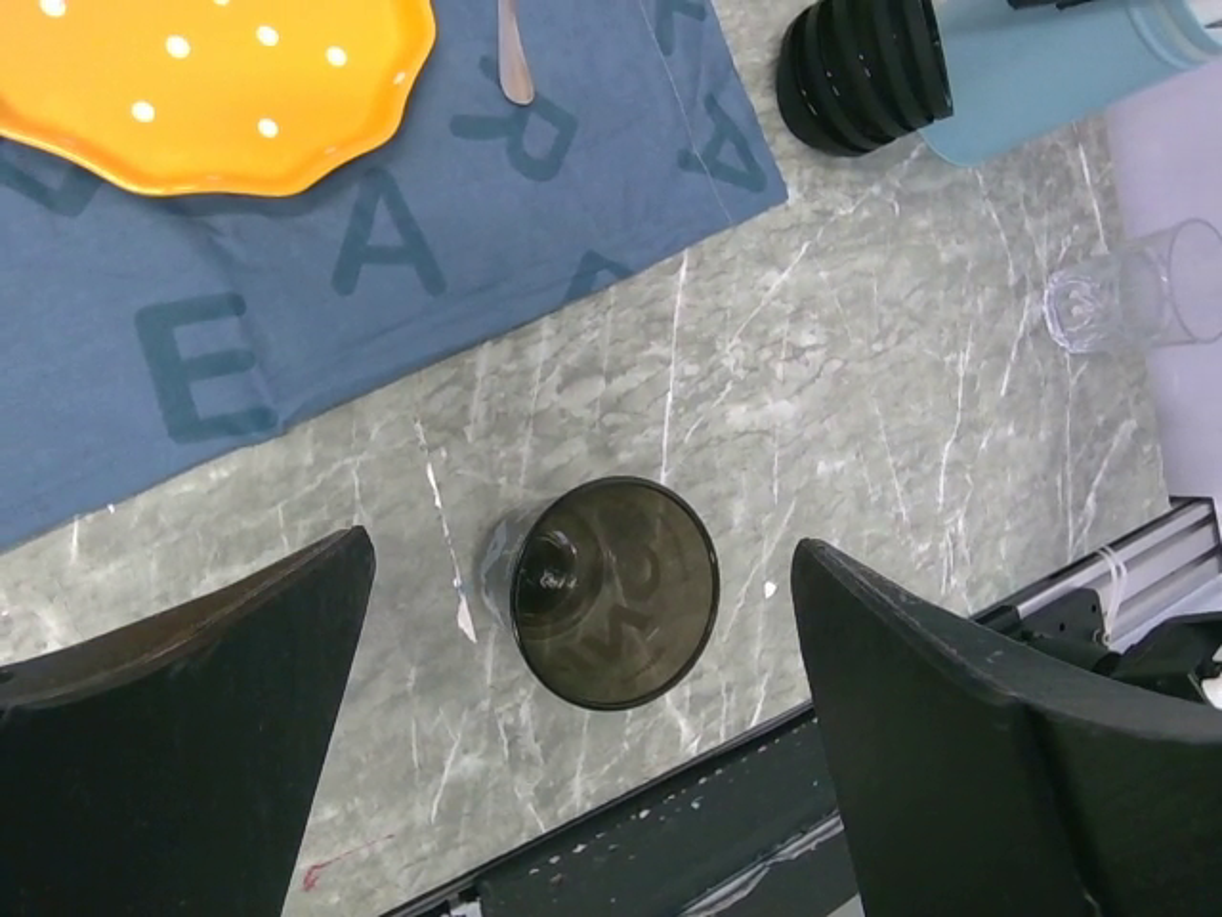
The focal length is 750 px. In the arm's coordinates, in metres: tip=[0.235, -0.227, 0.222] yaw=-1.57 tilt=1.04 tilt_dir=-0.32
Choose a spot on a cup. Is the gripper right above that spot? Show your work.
Cup: pixel (600, 577)
Where the gripper would land: (374, 534)
Offset right in the image ≈ 0.101 m
Offset up in the image ≈ -0.019 m
Image right, in the arm's axes = (cos(yaw), sin(yaw)) = (cos(-1.57), sin(-1.57)) = (0.001, -1.000)
Image up, in the arm's axes = (-sin(yaw), cos(yaw)) = (1.000, 0.001)
Move = offset right × image right + offset up × image up = 0.101 × (0.001, -1.000) + (-0.019) × (1.000, 0.001) = (-0.019, -0.101) m
Target = tip + move = (0.235, -0.227) + (-0.019, -0.101) = (0.216, -0.328) m
Length of the move = √((-0.019)² + (-0.101)²) = 0.103 m
Lined up (within 0.02 m)? 0.103 ≥ 0.02, so no
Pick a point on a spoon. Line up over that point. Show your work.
Spoon: pixel (516, 75)
Where the gripper would land: (374, 534)
Offset right in the image ≈ 0.055 m
Offset up in the image ≈ 0.226 m
Image right, in the arm's axes = (cos(yaw), sin(yaw)) = (cos(-1.57), sin(-1.57)) = (0.001, -1.000)
Image up, in the arm's axes = (-sin(yaw), cos(yaw)) = (1.000, 0.001)
Move = offset right × image right + offset up × image up = 0.055 × (0.001, -1.000) + 0.226 × (1.000, 0.001) = (0.226, -0.055) m
Target = tip + move = (0.235, -0.227) + (0.226, -0.055) = (0.461, -0.282) m
Length of the move = √(0.226² + (-0.055)²) = 0.233 m
Lined up before the move (within 0.02 m)? 0.233 ≥ 0.02, so no
